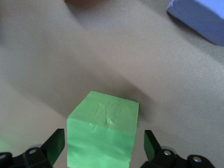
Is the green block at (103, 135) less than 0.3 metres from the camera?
Yes
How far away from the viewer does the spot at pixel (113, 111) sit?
0.135 metres
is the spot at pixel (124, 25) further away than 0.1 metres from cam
Yes
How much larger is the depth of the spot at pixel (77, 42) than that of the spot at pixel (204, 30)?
0.046 metres
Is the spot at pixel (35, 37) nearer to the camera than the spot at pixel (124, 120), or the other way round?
The spot at pixel (124, 120)
